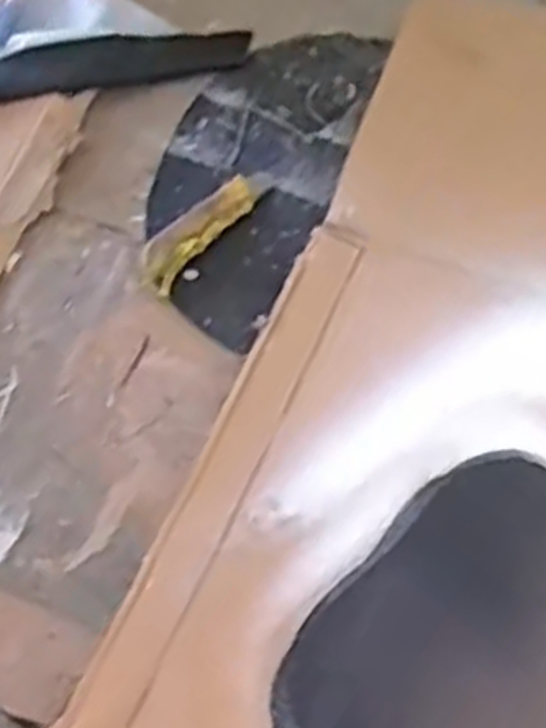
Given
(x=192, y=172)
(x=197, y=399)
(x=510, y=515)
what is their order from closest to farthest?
(x=510, y=515)
(x=197, y=399)
(x=192, y=172)

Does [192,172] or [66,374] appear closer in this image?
[66,374]

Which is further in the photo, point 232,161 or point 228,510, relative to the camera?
point 232,161

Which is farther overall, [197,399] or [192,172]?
[192,172]

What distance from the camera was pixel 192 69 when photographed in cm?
93.6

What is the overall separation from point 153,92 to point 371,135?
208 millimetres

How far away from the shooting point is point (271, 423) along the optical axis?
2.489ft

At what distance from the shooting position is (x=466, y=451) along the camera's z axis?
29.57 inches

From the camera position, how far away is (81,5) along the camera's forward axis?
0.94 metres

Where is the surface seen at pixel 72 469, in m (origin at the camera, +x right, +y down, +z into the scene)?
(-0.152, 0.081, 0.760)

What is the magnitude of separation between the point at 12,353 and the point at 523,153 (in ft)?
1.45

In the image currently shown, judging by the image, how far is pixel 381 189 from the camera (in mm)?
837

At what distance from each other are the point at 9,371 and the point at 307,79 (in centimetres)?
38.1

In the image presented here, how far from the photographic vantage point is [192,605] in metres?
0.70

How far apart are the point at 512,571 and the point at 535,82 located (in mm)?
396

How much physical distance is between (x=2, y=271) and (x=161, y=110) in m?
0.21

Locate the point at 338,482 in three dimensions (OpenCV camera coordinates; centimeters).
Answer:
(4.9, 8.8, 74.3)

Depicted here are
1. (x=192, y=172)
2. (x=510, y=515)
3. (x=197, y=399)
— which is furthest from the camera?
(x=192, y=172)

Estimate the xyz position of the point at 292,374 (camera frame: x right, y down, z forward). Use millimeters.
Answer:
(15, 9, 777)

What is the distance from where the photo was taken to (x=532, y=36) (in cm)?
82.4

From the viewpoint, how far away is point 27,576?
72.4 cm

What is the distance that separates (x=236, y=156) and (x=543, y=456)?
0.38 meters

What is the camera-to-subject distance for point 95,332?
808 millimetres
